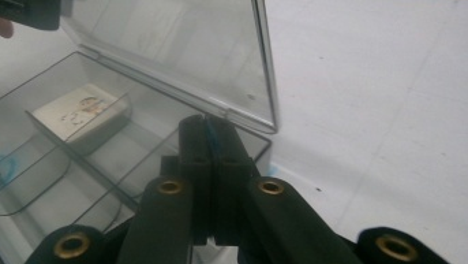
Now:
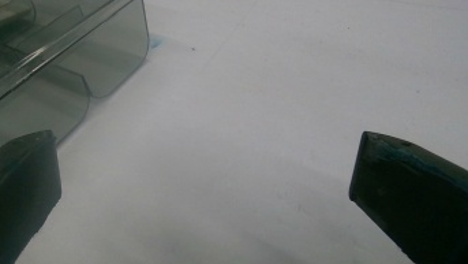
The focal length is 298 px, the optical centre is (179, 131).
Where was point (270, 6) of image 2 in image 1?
[417, 128]
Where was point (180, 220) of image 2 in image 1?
out of view
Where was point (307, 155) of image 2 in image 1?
out of view
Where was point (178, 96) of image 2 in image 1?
out of view
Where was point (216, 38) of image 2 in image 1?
[347, 177]
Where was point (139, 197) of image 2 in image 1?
out of view
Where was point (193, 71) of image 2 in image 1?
hidden
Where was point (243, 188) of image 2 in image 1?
out of view
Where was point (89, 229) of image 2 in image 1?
out of view
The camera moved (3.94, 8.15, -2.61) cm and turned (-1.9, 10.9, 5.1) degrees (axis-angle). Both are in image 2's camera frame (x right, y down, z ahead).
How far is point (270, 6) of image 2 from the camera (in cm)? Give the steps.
Same point in image 1: (417, 128)
Lens distortion: small
Without the rotation = (417, 128) rotated by (1.9, -10.9, -5.1) degrees = (334, 103)
Shift in y = 103 − 6 = 97 px
Pixels from centre = 103 − 131 = -28 px
Depth = (focal length × move down − pixels from centre × move ahead) ÷ shift = (298 × 8.15 − (-28) × (-2.61)) ÷ 97 = (2428.7 − 73.08) ÷ 97 = 2355.62 ÷ 97 = 24.3 cm
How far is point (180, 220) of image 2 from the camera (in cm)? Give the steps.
Same point in image 1: out of view, so can't triangulate
Estimated depth ≈ 13.0 cm
